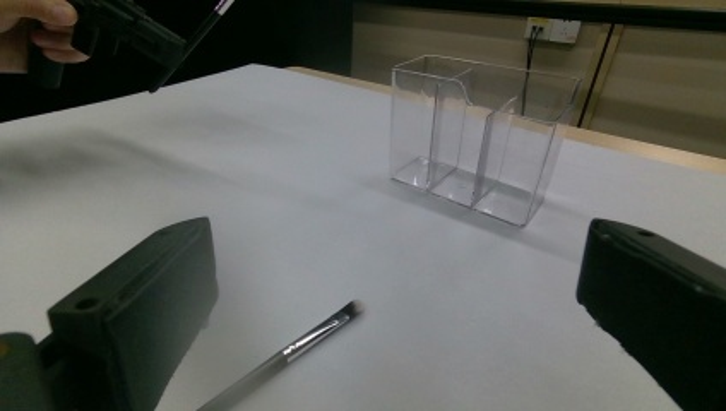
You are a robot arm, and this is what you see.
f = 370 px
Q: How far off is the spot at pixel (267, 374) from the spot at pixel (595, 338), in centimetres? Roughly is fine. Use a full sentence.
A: The vector from the spot at pixel (595, 338) to the spot at pixel (267, 374) has a length of 18 centimetres.
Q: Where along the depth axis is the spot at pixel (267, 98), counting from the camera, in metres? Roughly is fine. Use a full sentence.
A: From the lens, the spot at pixel (267, 98) is about 0.54 metres away.
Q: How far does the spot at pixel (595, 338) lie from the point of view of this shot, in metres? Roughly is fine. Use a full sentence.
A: The z-distance from the camera to the spot at pixel (595, 338) is 0.20 metres.
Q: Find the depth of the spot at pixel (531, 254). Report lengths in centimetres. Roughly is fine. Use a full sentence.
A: Seen from the camera, the spot at pixel (531, 254) lies at a depth of 26 centimetres.
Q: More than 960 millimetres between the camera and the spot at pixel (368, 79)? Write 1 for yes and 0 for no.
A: 1
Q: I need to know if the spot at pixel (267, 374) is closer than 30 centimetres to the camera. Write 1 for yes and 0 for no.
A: 1
